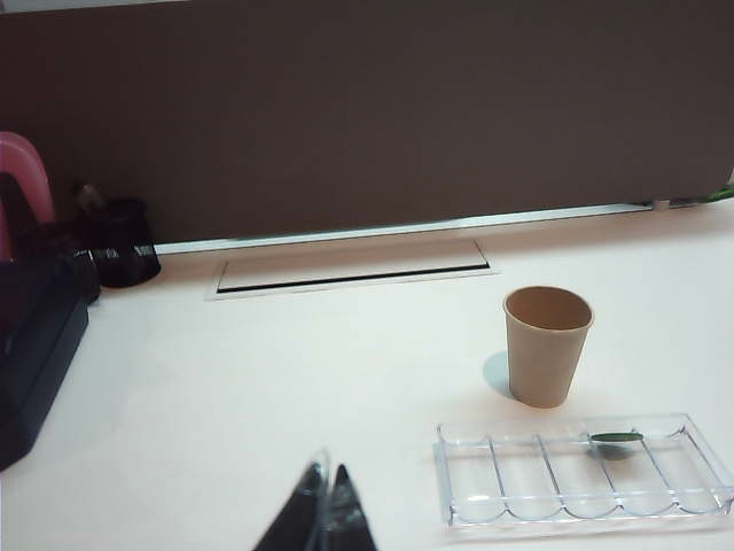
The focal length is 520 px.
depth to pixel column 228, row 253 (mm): 794
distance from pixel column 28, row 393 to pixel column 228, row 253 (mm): 371
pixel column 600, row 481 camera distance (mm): 404
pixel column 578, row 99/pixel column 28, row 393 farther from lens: pixel column 578, row 99
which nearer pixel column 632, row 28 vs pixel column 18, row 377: pixel column 18, row 377
